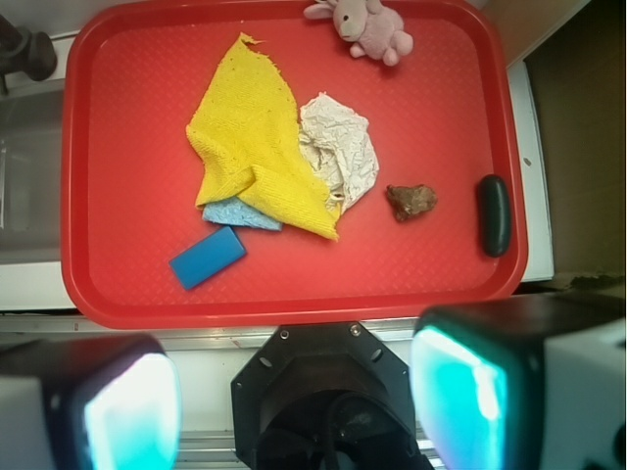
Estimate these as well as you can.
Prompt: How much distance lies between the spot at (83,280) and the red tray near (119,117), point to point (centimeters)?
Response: approx. 15.3 cm

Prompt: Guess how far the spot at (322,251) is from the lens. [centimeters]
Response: approx. 28.9 cm

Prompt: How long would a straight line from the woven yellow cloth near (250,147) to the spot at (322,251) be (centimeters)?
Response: approx. 11.1 cm

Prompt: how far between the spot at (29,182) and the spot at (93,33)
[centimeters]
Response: approx. 15.6 cm

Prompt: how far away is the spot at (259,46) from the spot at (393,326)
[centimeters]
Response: approx. 28.7 cm

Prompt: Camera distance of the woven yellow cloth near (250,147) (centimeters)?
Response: approx. 28.1 cm

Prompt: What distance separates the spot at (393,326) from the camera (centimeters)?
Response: approx. 28.7 cm

